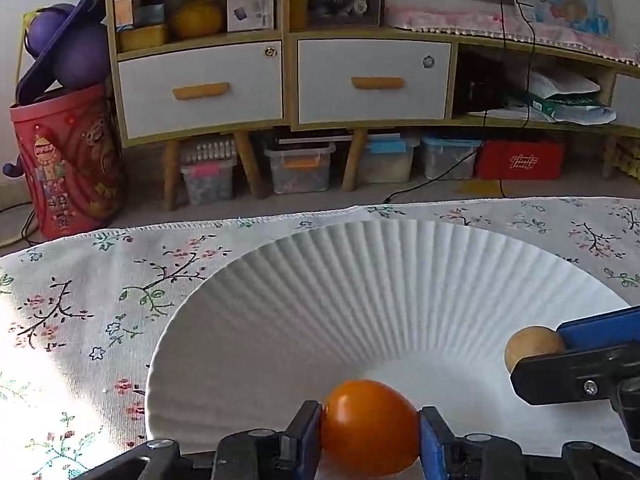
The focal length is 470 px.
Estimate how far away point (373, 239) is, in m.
0.239
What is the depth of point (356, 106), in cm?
97.1
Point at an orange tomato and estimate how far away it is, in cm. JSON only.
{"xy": [368, 423], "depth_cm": 13.4}
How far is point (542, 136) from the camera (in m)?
1.205
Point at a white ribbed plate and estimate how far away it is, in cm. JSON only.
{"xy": [412, 305], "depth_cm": 22.6}
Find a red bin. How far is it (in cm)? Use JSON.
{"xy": [71, 159], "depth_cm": 83.3}
